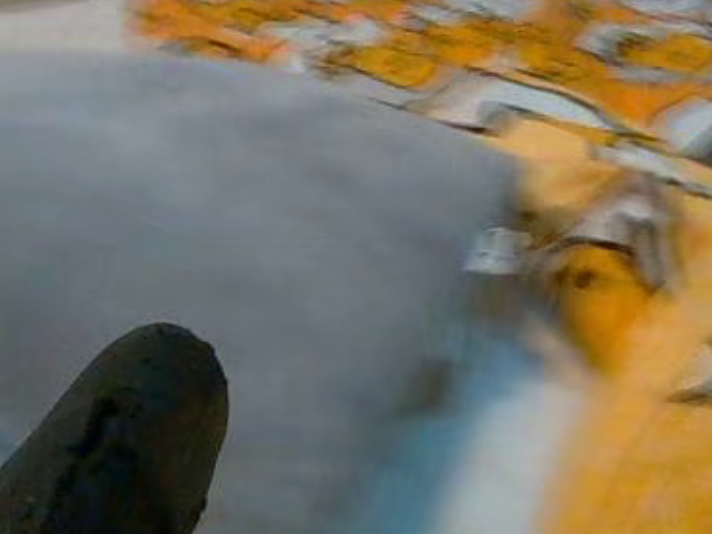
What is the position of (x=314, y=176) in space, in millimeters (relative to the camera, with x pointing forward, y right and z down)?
(312, -16, -36)

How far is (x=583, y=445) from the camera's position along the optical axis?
12.93 inches

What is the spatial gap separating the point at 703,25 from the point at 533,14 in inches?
7.29

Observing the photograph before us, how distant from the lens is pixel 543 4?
90.8 cm

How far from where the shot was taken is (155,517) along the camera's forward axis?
7.6cm

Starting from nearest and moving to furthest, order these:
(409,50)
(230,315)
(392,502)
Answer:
(230,315), (392,502), (409,50)

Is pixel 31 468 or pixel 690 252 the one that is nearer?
pixel 31 468

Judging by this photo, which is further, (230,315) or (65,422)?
(230,315)

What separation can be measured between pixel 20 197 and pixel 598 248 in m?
0.265

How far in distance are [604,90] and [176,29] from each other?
0.535 m

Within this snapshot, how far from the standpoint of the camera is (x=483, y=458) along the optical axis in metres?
0.352

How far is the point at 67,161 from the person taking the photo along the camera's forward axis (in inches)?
12.20

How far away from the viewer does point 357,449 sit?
10.21 inches

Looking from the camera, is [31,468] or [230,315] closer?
[31,468]

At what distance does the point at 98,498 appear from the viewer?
0.068 meters

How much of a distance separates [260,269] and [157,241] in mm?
39

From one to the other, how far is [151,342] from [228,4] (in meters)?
1.007

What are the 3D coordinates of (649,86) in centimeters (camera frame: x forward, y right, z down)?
(67.5, 26.2, -16.1)

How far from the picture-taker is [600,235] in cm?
39.2

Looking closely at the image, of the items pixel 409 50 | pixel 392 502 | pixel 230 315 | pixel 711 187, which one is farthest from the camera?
pixel 409 50

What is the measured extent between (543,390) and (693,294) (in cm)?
8.6

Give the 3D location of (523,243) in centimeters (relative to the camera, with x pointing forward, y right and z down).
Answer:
(40.9, 9.0, -1.3)

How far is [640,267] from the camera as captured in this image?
1.227 feet
